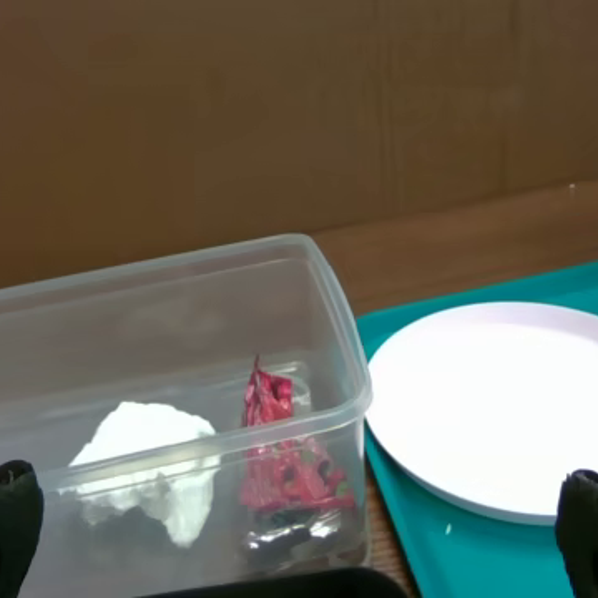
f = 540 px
[request] In this image, how far are the gripper's fingertips from the plate at column 527, row 392?
A. 819mm
B. 574mm
C. 402mm
D. 282mm
[reply] D
